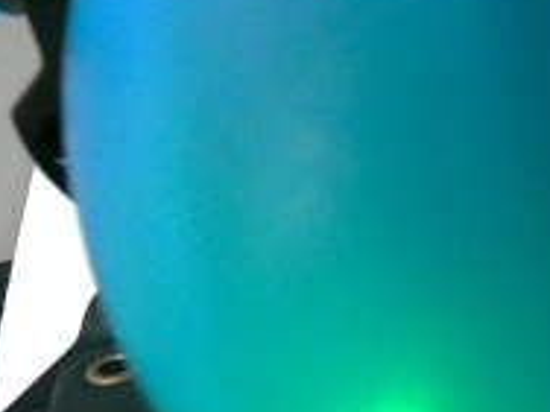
> What's the camera depth reading for the point at (27,305)?
A) 4 in
B) 10 in
C) 2 in
D) 6 in
B) 10 in
> How far does the camera sit from the point at (42,270)?
A) 10 in
B) 7 in
A) 10 in
> For the point at (59,311) and the point at (176,188), how much farther from the camera is the first?
A) 8 in
B) 1 in
C) 2 in
D) 4 in
A) 8 in
> If you measured straight from the point at (176,188) to the point at (59,311) with a ruler, what would you get?
A) 5 in
B) 9 in
B) 9 in
> Could you estimate how far the point at (7,372) is from the camera?
A) 6 in
B) 22 in
C) 15 in
D) 9 in
D) 9 in
